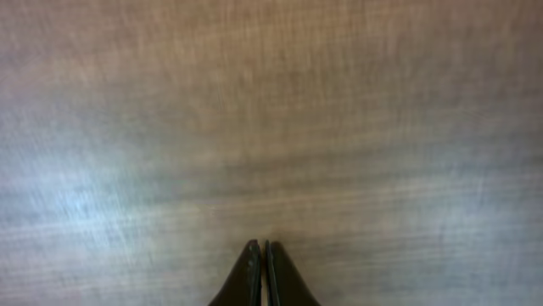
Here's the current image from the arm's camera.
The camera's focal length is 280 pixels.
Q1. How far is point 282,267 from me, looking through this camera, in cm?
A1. approximately 7.1 centimeters

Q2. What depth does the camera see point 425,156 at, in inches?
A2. approximately 4.1 inches

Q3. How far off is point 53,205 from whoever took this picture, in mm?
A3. approximately 107 millimeters

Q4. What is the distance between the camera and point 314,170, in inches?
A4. approximately 4.1 inches

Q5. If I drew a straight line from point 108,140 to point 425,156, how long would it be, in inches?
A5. approximately 4.8 inches

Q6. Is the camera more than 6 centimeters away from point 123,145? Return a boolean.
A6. true

